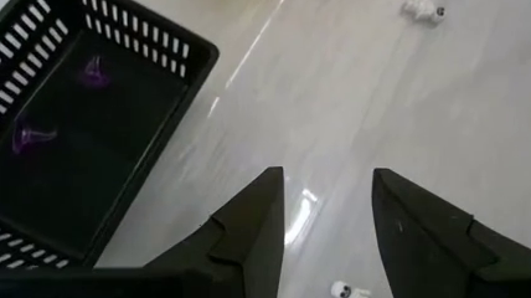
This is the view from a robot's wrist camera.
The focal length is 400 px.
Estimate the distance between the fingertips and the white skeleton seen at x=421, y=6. 27.1 centimetres
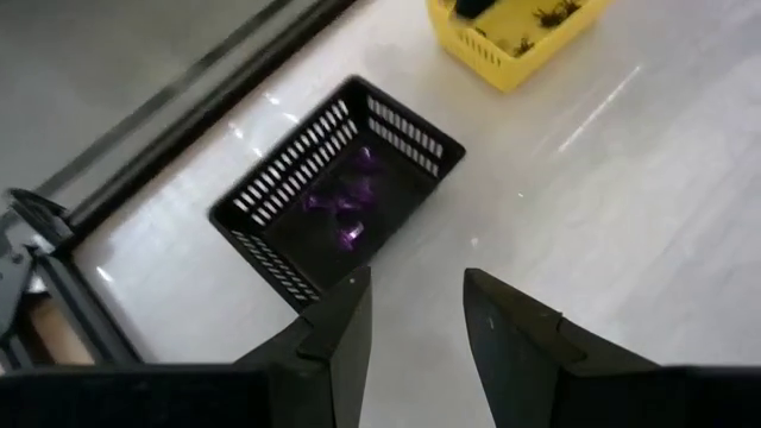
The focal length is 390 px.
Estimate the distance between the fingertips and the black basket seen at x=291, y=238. 21.7 centimetres
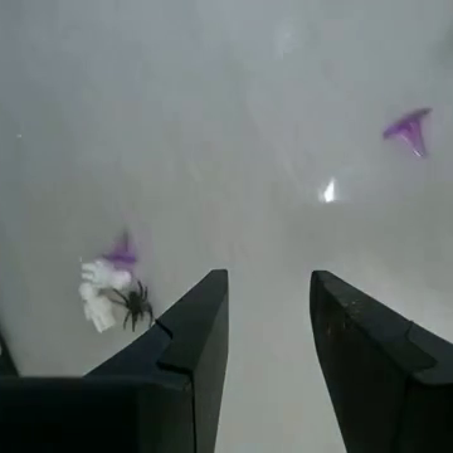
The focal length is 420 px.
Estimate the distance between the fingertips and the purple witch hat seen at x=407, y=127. 13.7 centimetres
